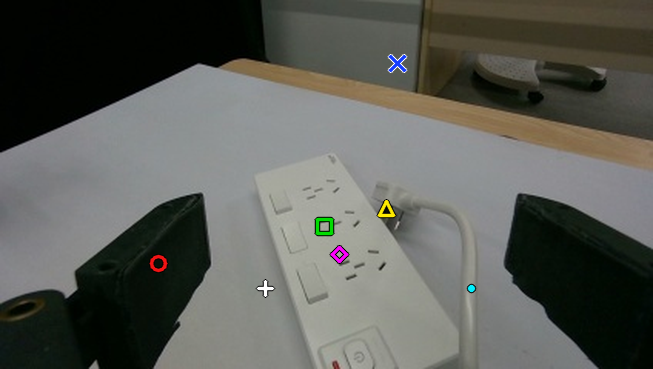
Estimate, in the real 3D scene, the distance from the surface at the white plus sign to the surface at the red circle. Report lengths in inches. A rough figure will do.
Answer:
Roughly 8 inches
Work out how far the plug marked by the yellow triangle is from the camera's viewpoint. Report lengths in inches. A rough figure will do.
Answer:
Roughly 11 inches
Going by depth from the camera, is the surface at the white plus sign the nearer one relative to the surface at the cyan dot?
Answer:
No
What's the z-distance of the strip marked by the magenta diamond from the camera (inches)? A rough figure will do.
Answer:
Roughly 10 inches
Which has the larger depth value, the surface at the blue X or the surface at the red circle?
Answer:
The surface at the blue X
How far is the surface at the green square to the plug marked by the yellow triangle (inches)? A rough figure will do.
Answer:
Roughly 2 inches
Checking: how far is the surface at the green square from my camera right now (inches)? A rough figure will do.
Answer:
Roughly 10 inches
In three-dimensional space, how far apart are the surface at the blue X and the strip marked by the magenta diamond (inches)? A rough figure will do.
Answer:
Roughly 56 inches
